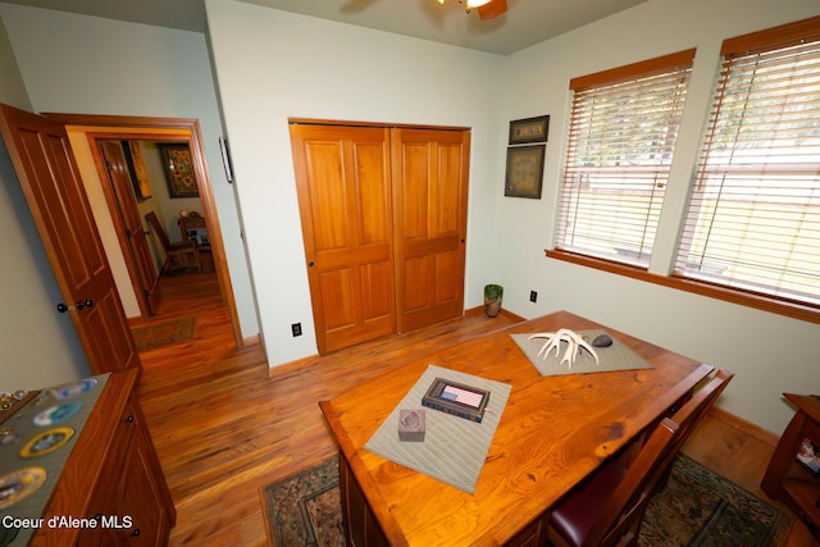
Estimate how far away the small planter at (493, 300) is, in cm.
346.7
